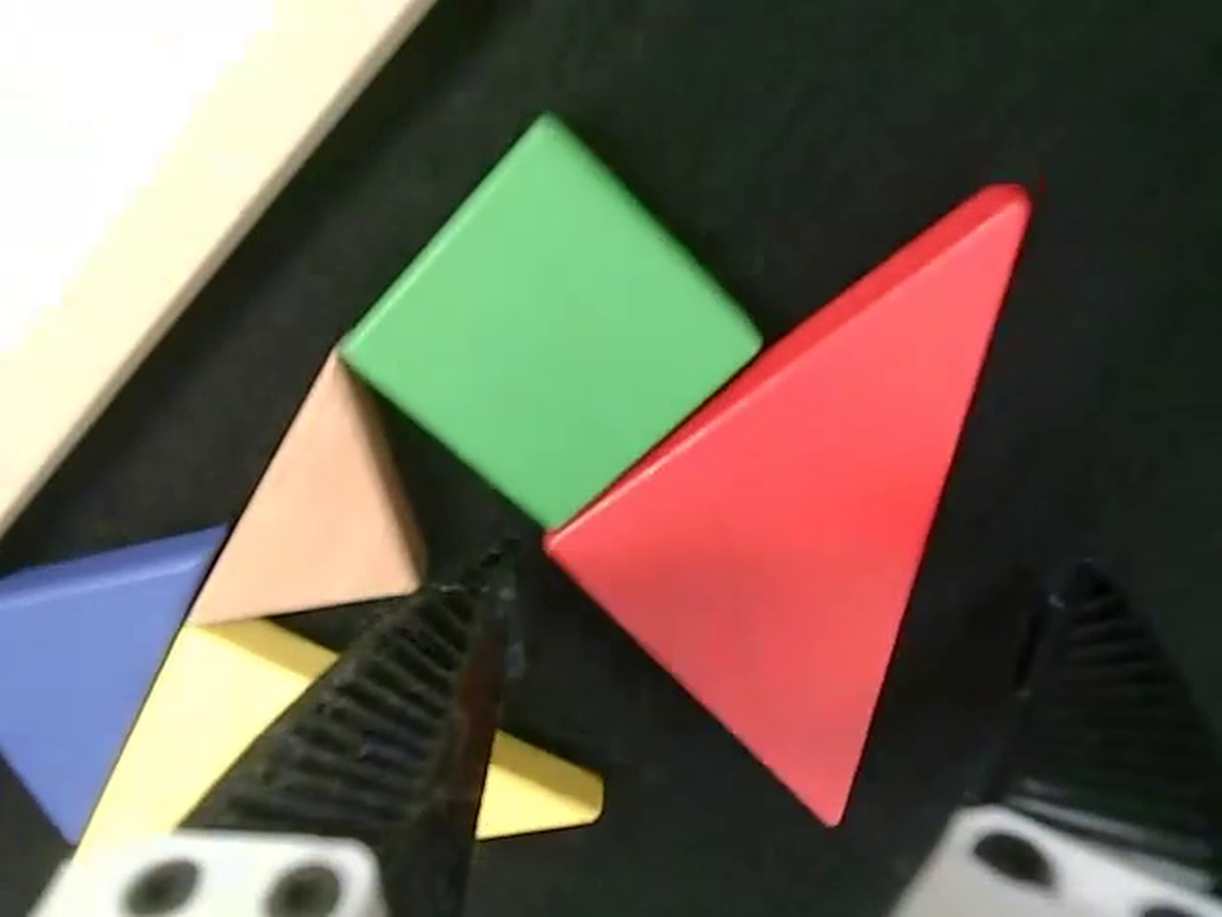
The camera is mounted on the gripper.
(1) Would moving the tan triangle at (314,505) leftward in the camera view bring it horizontally closer to the green square?
Solution: no
(2) With a dark bar growing down from the image's top, would the green square stay uncovered longer than the red triangle at (810,478)?
Solution: no
(3) Suppose someone mistakenly exchanged the positions of the red triangle at (810,478) and the green square. Would the green square end up on the right or left of the red triangle at (810,478) from this camera's view?
Solution: right
(4) After rotating the image 180 degrees, is the tan triangle at (314,505) on the left or right of the red triangle at (810,478)?
Solution: right
(5) Which is safer from a crop that removes the bottom part of the photo, the green square or the tan triangle at (314,505)?
Solution: the green square
